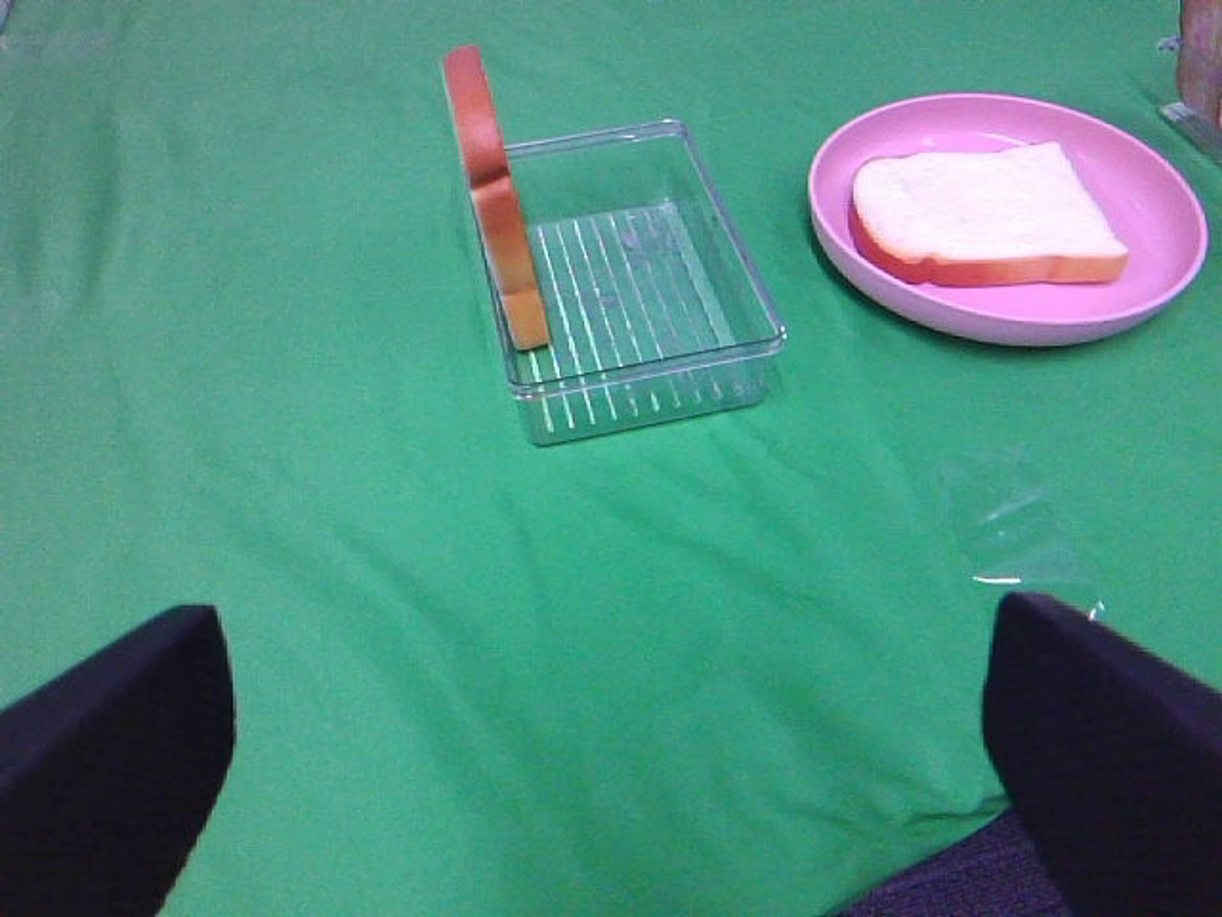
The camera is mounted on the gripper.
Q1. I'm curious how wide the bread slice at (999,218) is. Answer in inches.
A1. 5.3in, roughly.

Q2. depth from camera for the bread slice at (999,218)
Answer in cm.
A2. I'd estimate 51.9cm.

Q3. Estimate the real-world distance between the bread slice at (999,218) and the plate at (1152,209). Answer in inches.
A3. ~3.9in

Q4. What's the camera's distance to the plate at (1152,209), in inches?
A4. The depth is 21.3in.

